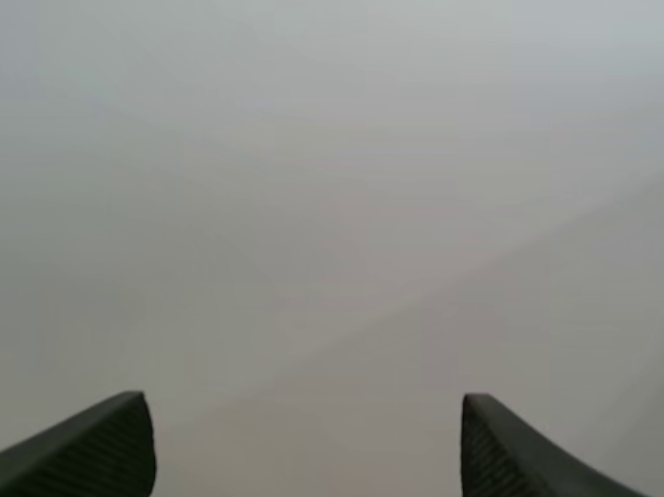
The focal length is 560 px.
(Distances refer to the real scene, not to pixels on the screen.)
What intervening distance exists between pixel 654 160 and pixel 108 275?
0.432 m

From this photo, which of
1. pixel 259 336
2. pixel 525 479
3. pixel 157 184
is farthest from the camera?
pixel 259 336

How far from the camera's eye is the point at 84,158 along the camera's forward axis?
419 millimetres

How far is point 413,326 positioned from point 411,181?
121 millimetres

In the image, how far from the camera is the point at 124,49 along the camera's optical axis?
0.394 meters

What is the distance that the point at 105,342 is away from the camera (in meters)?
0.466

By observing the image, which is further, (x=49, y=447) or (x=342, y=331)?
(x=342, y=331)

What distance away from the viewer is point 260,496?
511mm

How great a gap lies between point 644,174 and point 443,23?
192 mm

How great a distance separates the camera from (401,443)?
0.491 m

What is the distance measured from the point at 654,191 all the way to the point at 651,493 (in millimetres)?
298

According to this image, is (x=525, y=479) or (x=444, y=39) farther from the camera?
(x=444, y=39)

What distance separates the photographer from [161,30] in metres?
0.390

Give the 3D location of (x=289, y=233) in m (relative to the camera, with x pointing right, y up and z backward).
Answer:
(-0.032, 0.011, -0.434)

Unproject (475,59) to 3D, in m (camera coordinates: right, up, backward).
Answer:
(0.102, 0.134, -0.392)

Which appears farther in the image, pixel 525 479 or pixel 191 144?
pixel 191 144

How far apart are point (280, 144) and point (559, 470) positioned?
360 millimetres

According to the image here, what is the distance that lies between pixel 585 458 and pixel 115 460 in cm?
50.3

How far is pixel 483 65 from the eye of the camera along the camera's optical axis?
39.3 centimetres

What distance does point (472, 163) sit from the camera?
1.359ft

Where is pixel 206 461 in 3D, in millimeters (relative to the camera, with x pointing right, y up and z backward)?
(-112, -192, -501)

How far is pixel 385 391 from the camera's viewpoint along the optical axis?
0.475 metres

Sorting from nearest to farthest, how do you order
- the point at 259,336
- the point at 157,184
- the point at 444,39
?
the point at 444,39 < the point at 157,184 < the point at 259,336
